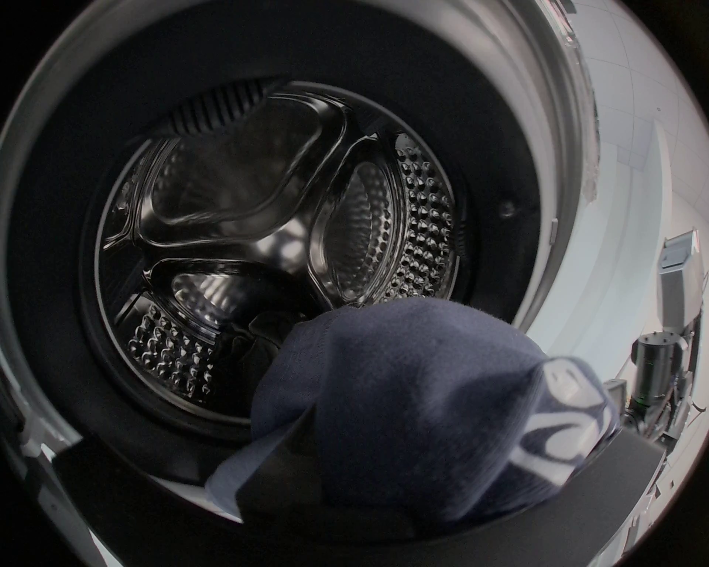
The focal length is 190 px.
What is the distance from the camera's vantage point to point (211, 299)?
30.9cm

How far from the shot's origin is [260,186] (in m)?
0.252

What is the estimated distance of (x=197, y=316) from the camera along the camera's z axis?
12.19 inches

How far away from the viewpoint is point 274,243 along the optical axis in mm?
289

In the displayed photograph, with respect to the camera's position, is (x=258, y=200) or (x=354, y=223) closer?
(x=258, y=200)

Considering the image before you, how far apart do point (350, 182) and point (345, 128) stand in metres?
0.094

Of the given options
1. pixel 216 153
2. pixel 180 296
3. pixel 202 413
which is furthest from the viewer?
pixel 180 296

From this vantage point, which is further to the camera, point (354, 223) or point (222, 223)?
point (354, 223)

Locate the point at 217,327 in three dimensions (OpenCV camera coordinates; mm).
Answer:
(-279, 92, 336)

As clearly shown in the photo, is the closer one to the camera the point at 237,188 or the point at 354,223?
the point at 237,188

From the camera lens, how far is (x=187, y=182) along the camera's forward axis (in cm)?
21.1

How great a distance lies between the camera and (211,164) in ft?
0.711

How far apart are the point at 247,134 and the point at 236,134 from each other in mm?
17

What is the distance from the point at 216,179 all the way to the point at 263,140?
9.2cm

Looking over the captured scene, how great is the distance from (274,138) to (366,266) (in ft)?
0.979

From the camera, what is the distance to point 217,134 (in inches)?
7.93

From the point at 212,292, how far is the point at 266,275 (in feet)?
0.363

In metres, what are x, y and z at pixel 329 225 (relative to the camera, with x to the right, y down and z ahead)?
(-0.041, -0.099, 0.322)

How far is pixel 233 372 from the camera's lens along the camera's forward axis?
0.703 ft

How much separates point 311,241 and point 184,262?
217 mm

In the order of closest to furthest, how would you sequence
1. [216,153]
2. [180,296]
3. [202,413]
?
[202,413]
[216,153]
[180,296]

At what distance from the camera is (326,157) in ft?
0.894

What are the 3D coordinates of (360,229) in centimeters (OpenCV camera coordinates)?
(1.3, -10.7, 37.9)
